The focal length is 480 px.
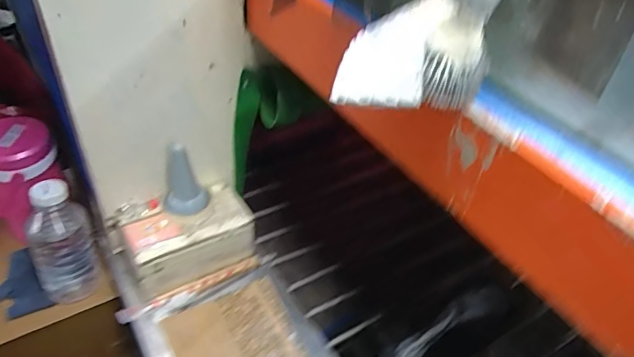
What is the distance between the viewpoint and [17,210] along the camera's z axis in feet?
2.778

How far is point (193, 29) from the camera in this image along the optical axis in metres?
0.663

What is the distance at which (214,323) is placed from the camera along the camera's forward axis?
74.6cm

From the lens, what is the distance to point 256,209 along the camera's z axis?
3.357 ft

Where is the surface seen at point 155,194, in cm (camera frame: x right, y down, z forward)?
(-28.5, 2.8, 84.5)

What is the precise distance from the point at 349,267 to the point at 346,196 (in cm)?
21.1

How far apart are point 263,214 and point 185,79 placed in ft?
1.234

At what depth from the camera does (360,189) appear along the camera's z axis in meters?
1.114

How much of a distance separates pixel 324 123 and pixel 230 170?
1.183 feet

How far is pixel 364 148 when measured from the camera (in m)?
1.172

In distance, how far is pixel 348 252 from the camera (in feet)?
3.207

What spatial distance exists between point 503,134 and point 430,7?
0.369ft

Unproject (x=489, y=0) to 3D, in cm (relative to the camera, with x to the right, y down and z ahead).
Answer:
(12.2, -12.6, 34.0)

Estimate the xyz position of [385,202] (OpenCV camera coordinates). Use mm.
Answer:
(155, 54, 1081)

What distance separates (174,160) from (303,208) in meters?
0.392

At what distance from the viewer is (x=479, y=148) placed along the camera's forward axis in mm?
388

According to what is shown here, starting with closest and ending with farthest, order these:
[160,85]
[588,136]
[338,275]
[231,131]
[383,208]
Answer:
[588,136] → [160,85] → [231,131] → [338,275] → [383,208]

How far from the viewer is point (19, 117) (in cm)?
86.9

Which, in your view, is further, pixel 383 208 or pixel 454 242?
pixel 383 208

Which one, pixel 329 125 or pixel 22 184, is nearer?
pixel 22 184

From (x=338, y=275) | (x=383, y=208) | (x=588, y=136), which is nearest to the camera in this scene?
(x=588, y=136)

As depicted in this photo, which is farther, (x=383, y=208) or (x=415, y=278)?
(x=383, y=208)

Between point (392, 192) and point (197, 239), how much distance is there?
490 millimetres
